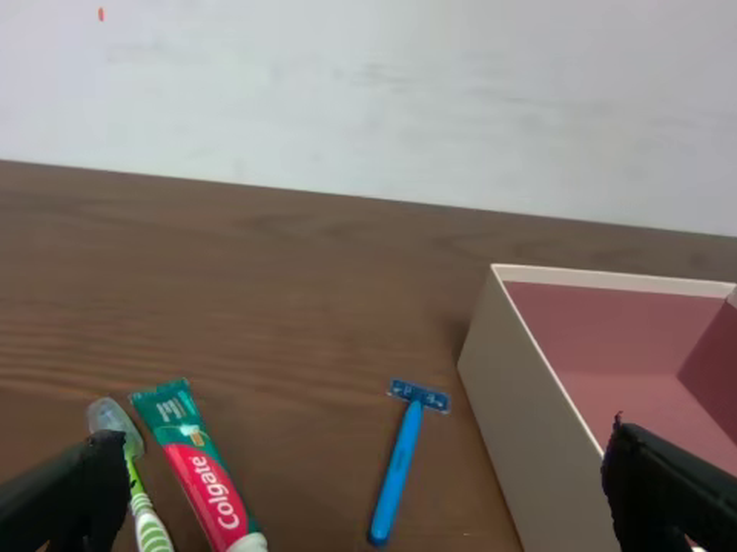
1. What's the depth to pixel column 504, row 315? Measure in cm.
29.0 cm
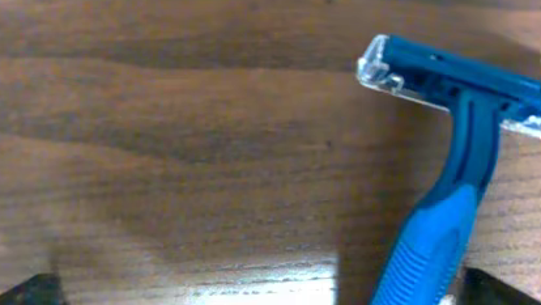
2. What's the depth to pixel column 459, row 164? Measure in cm.
8.0 cm
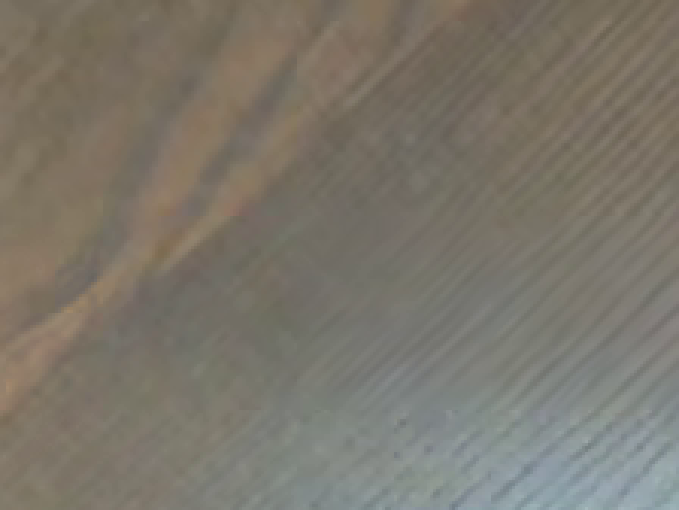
3. What's the depth to pixel column 650, row 31? Measure in cm.
27.2 cm
